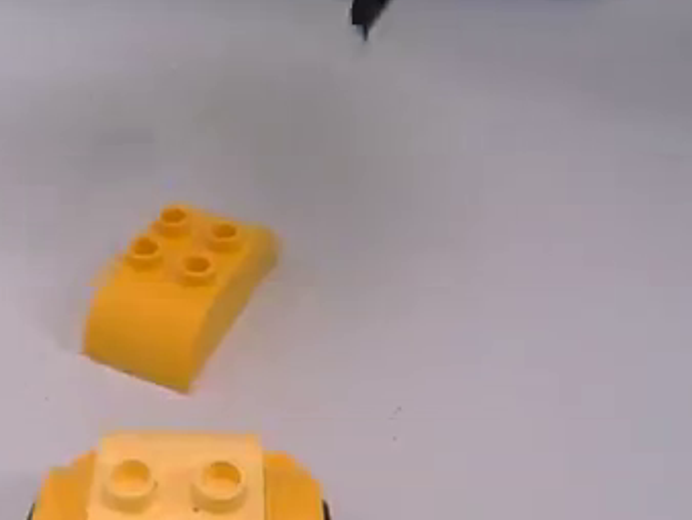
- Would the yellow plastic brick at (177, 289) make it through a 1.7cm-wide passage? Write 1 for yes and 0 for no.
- 0
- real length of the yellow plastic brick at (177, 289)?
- Roughly 5cm
